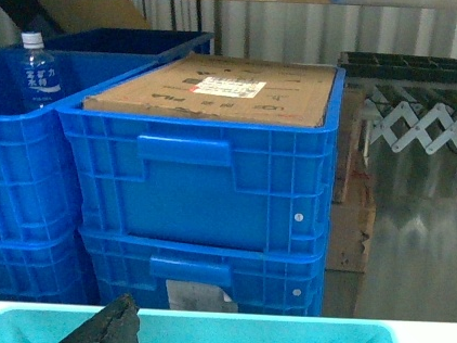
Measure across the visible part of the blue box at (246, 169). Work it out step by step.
True span ≈ 30.3 cm
Opposite edges: (82, 188), (335, 160)
Span in the image = √((335 − 82)² + (188 − 160)²) = 255 px
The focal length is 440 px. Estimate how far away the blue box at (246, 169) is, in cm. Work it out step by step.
Depth = focal length × true span / span in the image = 440 × 30.3 / 255 = 52.3 cm
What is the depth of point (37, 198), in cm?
49.6
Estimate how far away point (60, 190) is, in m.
0.521
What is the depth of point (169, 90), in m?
0.612
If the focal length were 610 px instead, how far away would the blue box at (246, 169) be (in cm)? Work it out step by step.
Depth = focal length × true span / span in the image = 610 × 30.3 / 255 = 72.5 cm
